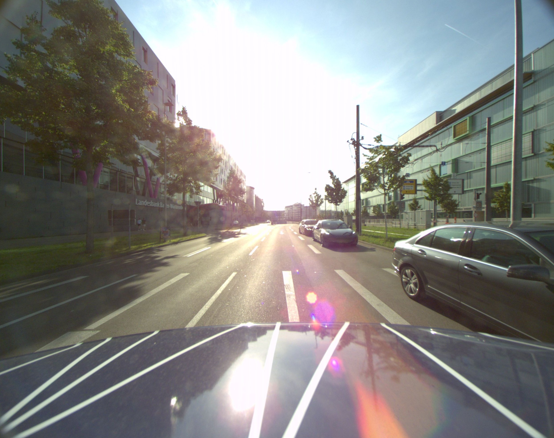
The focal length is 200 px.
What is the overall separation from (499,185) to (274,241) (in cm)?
4287

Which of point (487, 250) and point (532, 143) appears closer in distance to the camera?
point (487, 250)

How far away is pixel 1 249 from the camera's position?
1164 centimetres

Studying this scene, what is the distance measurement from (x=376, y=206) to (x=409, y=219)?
45842 mm

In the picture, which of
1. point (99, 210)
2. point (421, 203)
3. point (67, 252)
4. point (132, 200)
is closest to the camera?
point (67, 252)

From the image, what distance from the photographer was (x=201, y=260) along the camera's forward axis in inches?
350

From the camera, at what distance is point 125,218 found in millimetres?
11208

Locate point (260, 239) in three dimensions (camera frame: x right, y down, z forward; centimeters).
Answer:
(-134, 171, 1647)

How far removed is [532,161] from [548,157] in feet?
98.4

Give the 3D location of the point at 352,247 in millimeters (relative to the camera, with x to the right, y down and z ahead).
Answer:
(4028, 1510, 10654)

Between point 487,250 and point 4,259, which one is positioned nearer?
point 487,250

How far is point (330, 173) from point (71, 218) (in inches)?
1018

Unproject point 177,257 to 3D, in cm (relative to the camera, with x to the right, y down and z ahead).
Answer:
(-465, 181, 959)

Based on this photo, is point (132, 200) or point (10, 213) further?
point (132, 200)

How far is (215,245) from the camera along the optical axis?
44.6 feet

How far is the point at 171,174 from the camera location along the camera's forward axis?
20.3 meters

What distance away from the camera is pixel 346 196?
2093cm

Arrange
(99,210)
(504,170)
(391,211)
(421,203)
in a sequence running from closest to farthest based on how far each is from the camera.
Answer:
(99,210) < (504,170) < (421,203) < (391,211)

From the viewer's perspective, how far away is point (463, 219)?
41.4 m

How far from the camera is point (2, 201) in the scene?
14.8 metres

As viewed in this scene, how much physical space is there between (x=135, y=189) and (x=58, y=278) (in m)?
28.0

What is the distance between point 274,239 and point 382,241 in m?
7.73

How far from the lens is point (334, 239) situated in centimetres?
1018
